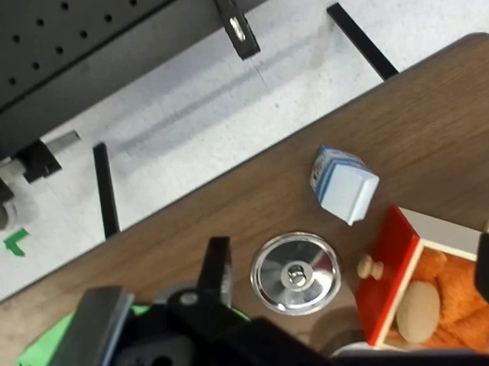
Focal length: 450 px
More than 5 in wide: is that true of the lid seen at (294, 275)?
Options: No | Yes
No
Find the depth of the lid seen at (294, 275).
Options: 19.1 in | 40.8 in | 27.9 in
19.1 in
